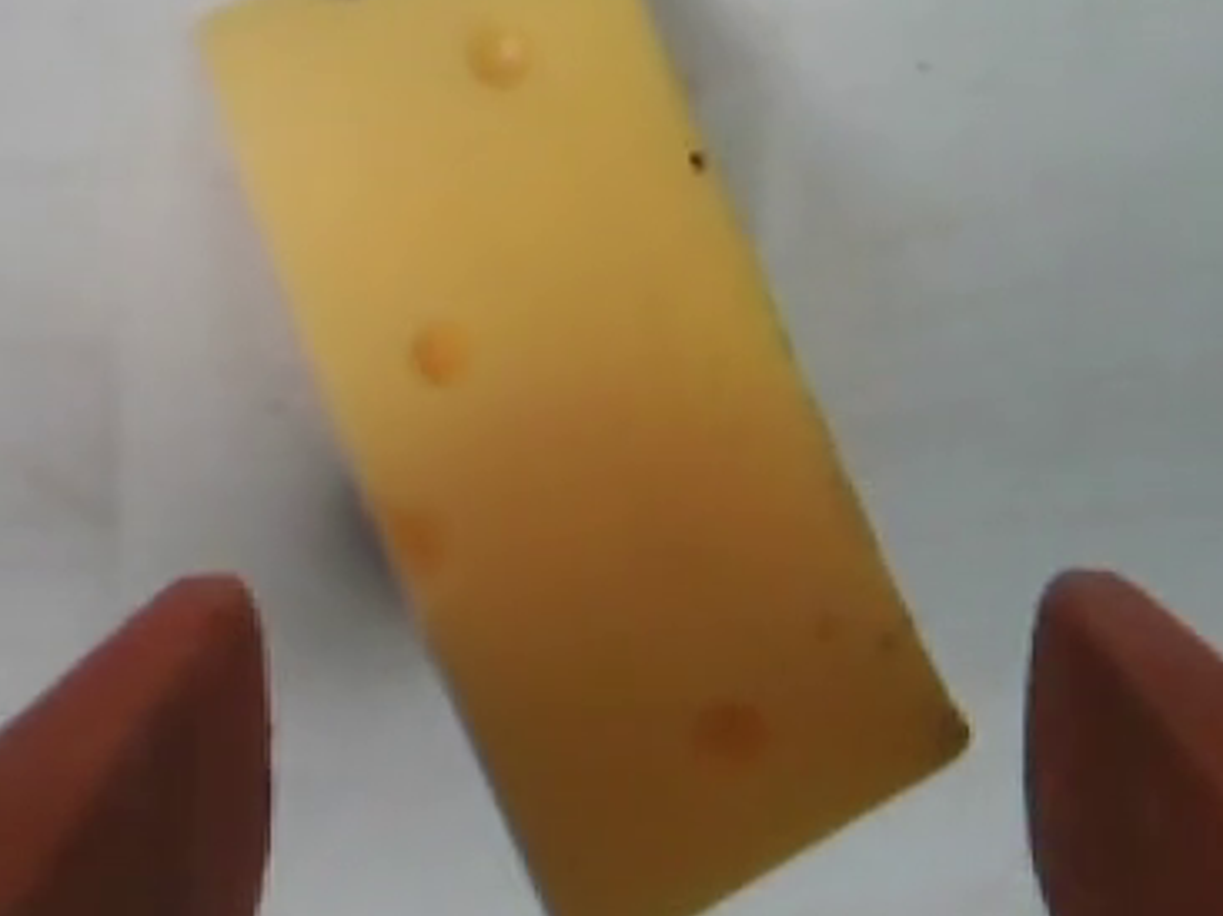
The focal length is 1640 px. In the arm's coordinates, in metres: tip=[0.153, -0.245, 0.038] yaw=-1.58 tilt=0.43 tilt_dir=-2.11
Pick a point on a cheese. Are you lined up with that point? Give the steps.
Cheese: pixel (690, 676)
Where the gripper would land: (653, 705)
Gap right in the image ≈ 0.000 m
Gap up in the image ≈ 0.010 m
Image right, in the arm's axes = (cos(yaw), sin(yaw)) = (cos(-1.58), sin(-1.58)) = (-0.009, -1.000)
Image up, in the arm's axes = (-sin(yaw), cos(yaw)) = (1.000, -0.009)
Move = gap right × image right + gap up × image up = 0.000 × (-0.009, -1.000) + 0.010 × (1.000, -0.009) = (0.010, 0.000) m
New position = tip + move = (0.153, -0.245) + (0.010, 0.000) = (0.163, -0.245) m
Distance to move = √(0.010² + 0.000²) = 0.010 m
Lined up (within 0.02 m)? 0.010 < 0.02, so yes
